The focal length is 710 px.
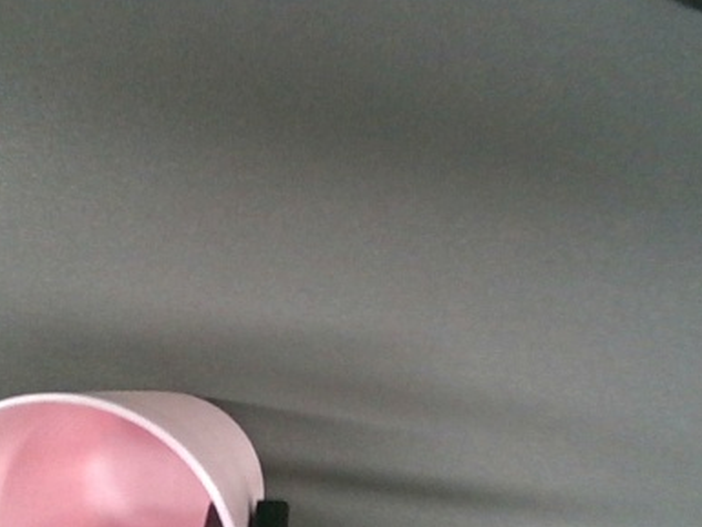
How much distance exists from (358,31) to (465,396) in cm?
11.4

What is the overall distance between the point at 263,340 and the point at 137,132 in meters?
0.074

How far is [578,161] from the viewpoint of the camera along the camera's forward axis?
21.8 cm

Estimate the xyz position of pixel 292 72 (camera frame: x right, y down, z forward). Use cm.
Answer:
(-1.8, -5.7, 21.5)

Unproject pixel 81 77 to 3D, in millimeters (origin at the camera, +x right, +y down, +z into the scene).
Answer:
(-82, -57, 211)

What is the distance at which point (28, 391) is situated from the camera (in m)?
0.208

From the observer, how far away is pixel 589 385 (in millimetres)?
218

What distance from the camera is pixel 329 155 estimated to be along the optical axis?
0.215 metres

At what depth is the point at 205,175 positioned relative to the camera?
213 mm

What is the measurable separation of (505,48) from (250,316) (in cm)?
11.0

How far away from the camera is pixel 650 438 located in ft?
0.716

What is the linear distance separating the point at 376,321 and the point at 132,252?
0.077 m

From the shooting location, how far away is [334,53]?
0.706ft

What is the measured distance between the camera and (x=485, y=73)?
218 millimetres

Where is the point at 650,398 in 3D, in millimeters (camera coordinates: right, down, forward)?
(89, 41, 218)

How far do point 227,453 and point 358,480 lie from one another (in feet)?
0.211

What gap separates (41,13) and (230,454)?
14.6cm

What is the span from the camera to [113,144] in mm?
211
